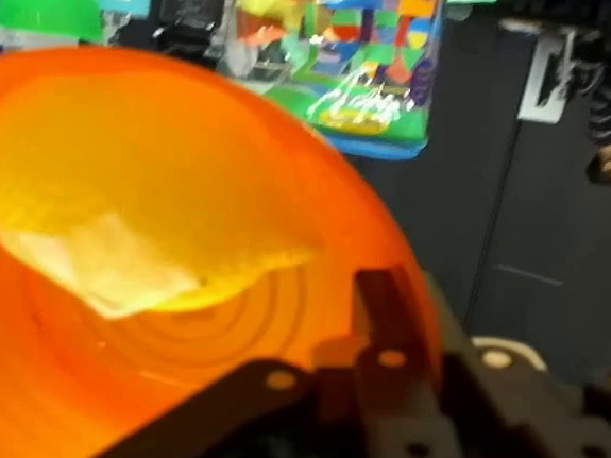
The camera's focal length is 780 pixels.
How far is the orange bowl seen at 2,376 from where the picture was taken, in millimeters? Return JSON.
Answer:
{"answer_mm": 188}
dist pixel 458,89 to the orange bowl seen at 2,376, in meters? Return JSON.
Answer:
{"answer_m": 5.591}
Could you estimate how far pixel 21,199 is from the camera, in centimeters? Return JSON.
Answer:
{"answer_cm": 17.6}
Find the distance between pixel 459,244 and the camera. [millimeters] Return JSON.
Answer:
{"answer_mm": 5823}
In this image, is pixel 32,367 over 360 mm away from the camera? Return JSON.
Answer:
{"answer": false}
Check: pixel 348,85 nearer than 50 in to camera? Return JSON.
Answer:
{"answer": true}
